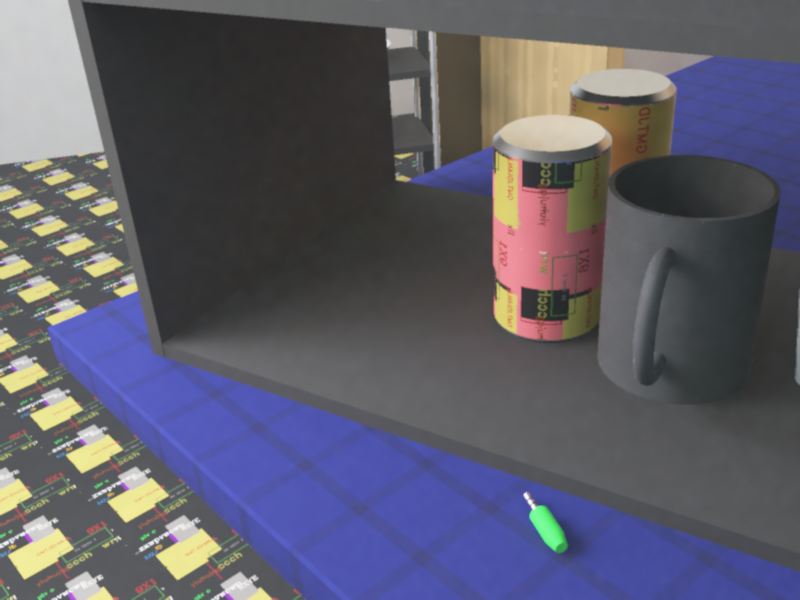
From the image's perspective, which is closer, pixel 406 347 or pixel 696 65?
pixel 406 347

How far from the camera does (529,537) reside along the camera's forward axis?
0.41 metres

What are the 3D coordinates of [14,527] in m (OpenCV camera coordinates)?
(-0.603, 0.356, 1.390)

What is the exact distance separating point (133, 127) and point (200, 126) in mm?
54

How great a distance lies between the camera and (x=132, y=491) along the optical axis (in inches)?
56.90

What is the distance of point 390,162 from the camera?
751mm

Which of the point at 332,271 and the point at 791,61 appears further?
the point at 332,271

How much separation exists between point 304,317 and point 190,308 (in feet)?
0.24

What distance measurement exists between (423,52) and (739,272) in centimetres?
178.2

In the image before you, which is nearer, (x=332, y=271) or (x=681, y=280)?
(x=681, y=280)

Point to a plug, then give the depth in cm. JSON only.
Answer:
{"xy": [546, 525], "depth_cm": 40.8}

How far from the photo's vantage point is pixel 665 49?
1.026 ft

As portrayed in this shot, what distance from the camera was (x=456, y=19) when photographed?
13.75 inches

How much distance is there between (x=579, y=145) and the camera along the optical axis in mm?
477

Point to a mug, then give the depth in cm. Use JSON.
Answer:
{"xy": [698, 275], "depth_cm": 43.6}

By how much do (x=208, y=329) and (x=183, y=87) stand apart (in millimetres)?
152

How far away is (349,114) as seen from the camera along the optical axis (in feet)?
2.24

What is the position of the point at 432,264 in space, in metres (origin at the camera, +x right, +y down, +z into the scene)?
(0.023, -0.025, 0.629)

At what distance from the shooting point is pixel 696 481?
425mm
